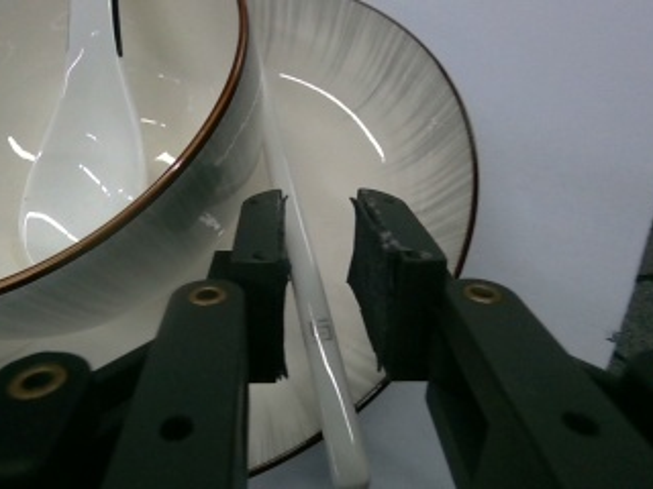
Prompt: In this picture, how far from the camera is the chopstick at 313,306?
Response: About 0.094 meters.

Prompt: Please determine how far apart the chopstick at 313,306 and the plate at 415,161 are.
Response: About 0.068 meters.

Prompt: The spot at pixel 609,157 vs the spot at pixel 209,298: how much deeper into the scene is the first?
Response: About 0.085 meters.

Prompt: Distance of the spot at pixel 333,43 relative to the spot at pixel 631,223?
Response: About 0.118 meters.

